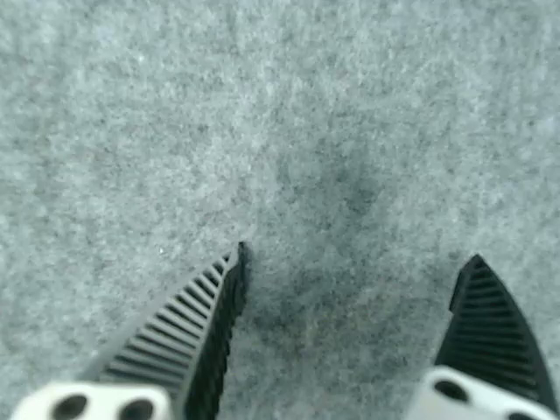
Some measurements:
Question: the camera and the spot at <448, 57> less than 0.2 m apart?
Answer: yes

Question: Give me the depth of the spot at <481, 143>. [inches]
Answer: 5.4 in

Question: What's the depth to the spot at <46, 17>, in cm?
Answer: 10.3 cm

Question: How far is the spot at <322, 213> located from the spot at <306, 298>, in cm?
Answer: 3.0 cm

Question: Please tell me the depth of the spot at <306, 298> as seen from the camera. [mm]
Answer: 136 mm

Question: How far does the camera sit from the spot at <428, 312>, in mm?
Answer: 148 mm

